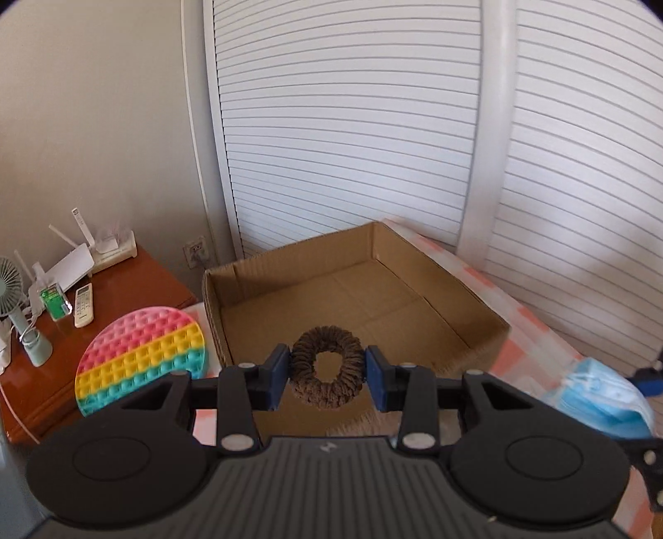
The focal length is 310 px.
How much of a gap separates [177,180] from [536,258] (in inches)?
36.18

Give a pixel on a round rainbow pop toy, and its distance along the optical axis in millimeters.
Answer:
[140,356], 324 millimeters

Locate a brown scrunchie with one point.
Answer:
(327, 372)

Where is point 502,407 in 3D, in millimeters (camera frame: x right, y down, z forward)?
(53, 39, 76)

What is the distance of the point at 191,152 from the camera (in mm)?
811

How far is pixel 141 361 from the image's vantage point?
1.042ft

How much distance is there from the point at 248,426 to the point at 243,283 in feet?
1.099

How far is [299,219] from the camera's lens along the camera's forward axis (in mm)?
775

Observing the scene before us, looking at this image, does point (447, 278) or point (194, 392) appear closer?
point (194, 392)

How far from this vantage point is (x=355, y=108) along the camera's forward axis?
20.23 inches

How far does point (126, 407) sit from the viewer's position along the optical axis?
0.223 ft

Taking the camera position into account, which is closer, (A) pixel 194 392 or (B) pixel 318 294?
(A) pixel 194 392

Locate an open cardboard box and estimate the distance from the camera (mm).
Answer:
(432,268), 350 mm

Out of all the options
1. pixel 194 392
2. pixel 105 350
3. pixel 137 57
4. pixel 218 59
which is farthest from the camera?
pixel 218 59

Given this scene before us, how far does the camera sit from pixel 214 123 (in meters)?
0.791

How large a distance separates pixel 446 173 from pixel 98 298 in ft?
2.322

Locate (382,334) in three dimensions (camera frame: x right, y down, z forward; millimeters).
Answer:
(63, 64, 345)

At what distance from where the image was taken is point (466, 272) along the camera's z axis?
450 millimetres

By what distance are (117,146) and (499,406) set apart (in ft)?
2.963

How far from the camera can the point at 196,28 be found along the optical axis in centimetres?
60.0

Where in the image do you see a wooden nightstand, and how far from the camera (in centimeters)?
[124, 290], 53.2 centimeters
